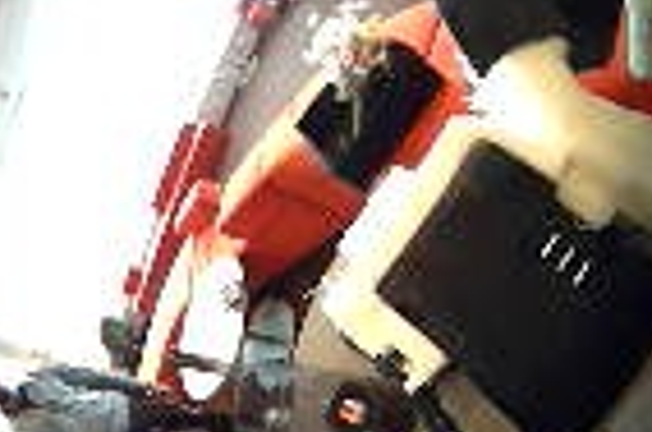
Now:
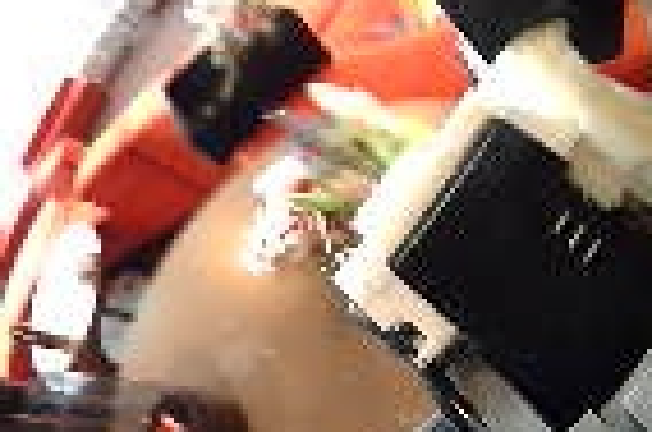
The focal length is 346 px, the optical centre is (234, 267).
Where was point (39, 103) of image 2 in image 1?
[159, 151]
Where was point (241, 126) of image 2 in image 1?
[372, 154]
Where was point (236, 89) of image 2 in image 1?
[362, 120]
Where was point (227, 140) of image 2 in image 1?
[364, 167]
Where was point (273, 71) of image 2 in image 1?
[393, 100]
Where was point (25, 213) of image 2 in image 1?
[163, 251]
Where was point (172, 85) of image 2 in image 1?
[302, 122]
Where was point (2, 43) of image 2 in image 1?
[122, 101]
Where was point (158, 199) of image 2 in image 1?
[297, 228]
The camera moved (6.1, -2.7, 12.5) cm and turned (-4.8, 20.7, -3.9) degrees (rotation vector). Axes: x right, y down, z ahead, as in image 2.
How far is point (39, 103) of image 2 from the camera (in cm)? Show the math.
Match in image 1: (159, 151)
Lens distortion: too large to triangulate
Estimated depth ~ 430.1 cm
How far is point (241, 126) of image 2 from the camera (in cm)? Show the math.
Match in image 1: (372, 154)
Lens distortion: too large to triangulate
Estimated depth ~ 79.2 cm
